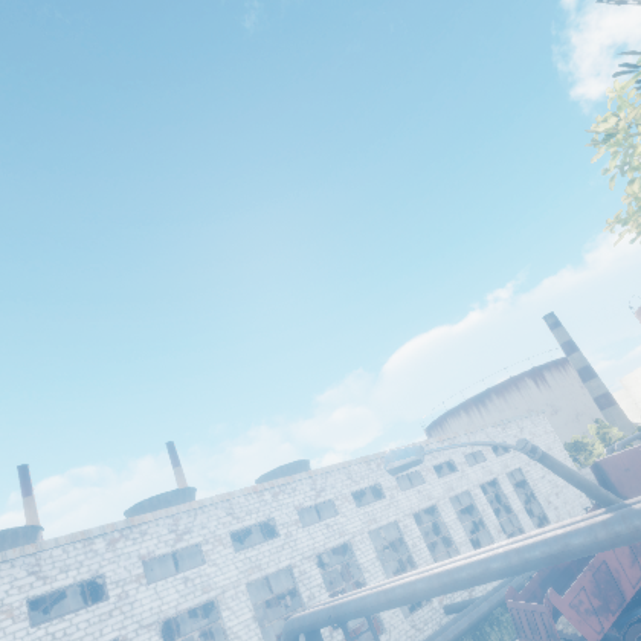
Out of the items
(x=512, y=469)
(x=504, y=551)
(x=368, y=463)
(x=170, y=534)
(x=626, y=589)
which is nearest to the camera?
(x=504, y=551)

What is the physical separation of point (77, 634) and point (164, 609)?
3472 mm

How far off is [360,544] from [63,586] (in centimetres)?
1609

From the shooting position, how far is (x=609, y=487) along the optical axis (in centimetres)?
1913

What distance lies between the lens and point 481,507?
36494mm

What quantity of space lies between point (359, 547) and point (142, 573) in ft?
41.9

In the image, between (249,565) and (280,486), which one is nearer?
(249,565)

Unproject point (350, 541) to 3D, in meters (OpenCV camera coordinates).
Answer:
(1.71, 13.04, 27.43)

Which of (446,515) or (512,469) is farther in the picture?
(512,469)

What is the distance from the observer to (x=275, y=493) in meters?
26.3

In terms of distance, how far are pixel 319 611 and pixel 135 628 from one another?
9.73 meters

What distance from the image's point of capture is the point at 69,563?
18.6 m

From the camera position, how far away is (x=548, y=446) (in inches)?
1910

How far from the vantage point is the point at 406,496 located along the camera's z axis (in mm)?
32346

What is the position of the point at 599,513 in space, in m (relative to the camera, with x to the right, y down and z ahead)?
(5.58, 3.94, 9.62)

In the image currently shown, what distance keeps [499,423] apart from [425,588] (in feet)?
120

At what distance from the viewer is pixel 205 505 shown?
76.4 ft

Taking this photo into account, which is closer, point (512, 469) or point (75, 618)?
point (75, 618)

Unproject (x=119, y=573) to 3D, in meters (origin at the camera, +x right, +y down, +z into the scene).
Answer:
(-8.50, 10.77, 19.46)

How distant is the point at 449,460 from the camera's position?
3771 cm

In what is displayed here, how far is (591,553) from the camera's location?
346 inches

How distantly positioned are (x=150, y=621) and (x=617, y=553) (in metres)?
17.8

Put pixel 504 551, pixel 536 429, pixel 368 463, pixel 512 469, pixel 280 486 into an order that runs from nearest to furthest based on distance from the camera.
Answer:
pixel 504 551 < pixel 280 486 < pixel 368 463 < pixel 512 469 < pixel 536 429
